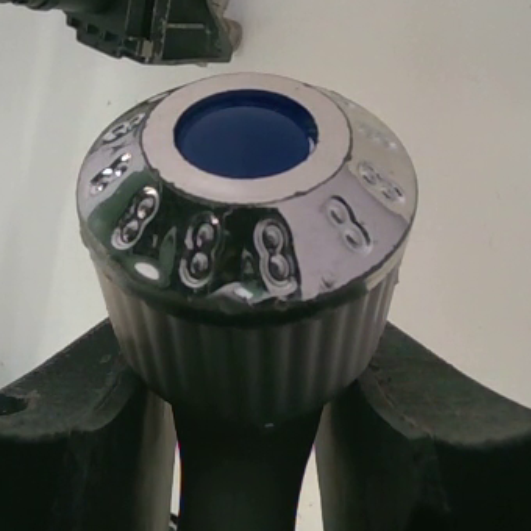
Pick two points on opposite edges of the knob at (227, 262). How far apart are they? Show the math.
Physical size: about 4.2 cm
Edges: (188, 410), (278, 76)
Apparent size = sqrt((278 - 188)^2 + (410 - 76)^2) = 346 px
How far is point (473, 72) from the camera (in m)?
0.362
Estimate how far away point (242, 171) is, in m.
0.074
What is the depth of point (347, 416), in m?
0.077
